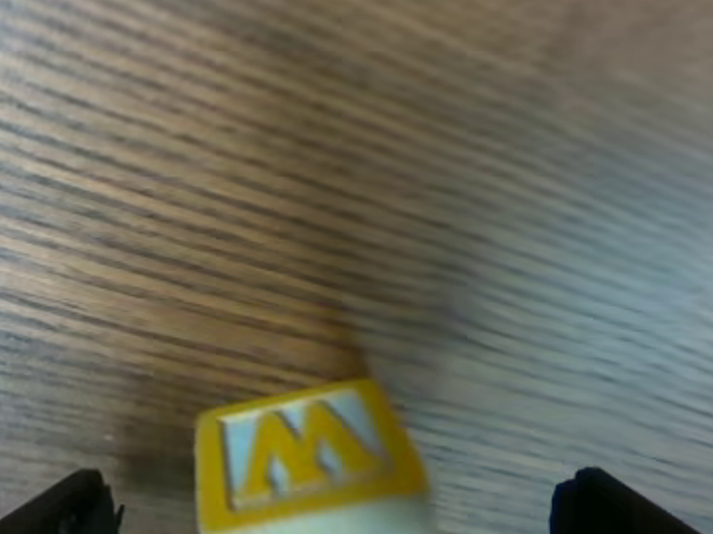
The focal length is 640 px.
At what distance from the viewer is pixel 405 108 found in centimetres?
9.7

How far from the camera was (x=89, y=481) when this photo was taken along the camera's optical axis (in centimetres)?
8.9

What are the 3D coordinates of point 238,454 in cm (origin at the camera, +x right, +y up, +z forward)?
(-1.7, -2.7, 8.9)

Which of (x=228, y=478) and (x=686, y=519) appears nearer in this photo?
(x=228, y=478)

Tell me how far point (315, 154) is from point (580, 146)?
0.144 feet

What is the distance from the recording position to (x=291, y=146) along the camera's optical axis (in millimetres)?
94

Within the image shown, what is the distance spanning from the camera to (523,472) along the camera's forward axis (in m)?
0.12

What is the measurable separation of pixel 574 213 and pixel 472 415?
0.132 ft

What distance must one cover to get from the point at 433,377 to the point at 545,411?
0.03 m

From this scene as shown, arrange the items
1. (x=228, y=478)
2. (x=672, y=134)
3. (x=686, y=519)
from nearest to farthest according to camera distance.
1. (x=228, y=478)
2. (x=672, y=134)
3. (x=686, y=519)

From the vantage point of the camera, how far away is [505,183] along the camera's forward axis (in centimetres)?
10.4

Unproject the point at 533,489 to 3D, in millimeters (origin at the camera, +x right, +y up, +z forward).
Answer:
(35, -44, 126)

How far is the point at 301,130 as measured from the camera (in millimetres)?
94

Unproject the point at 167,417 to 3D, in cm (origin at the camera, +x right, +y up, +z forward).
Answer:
(-3.1, -2.5, 10.3)

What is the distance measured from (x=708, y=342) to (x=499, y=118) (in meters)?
0.06

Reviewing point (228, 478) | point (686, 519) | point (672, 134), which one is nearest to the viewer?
point (228, 478)

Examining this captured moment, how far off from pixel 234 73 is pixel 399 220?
3.3cm

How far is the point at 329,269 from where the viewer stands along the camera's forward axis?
102 mm

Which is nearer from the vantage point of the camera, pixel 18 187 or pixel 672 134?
pixel 18 187

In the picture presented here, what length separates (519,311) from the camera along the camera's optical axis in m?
0.11

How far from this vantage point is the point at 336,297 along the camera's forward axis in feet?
0.34
